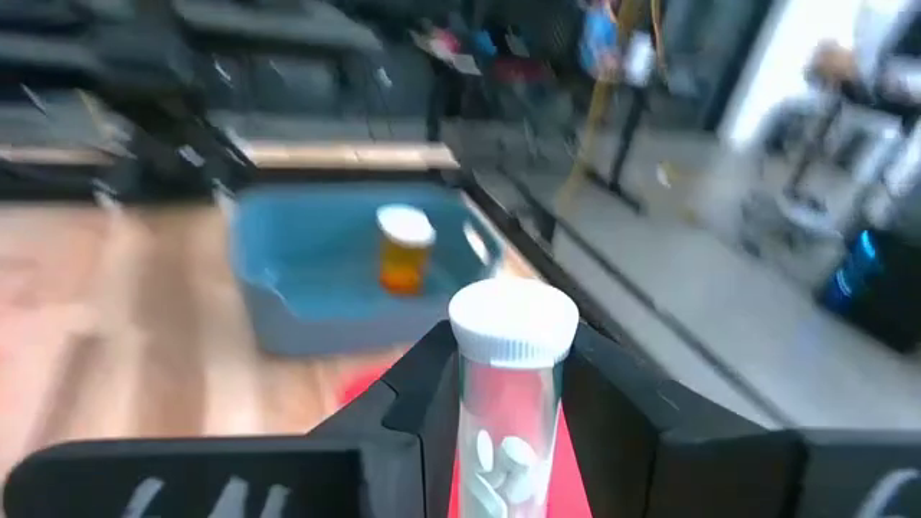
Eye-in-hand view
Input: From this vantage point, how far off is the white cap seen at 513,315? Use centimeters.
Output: 9.7
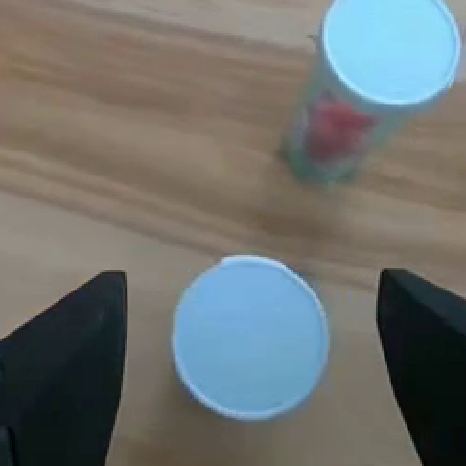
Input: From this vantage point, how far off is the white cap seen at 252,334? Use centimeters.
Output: 10.0
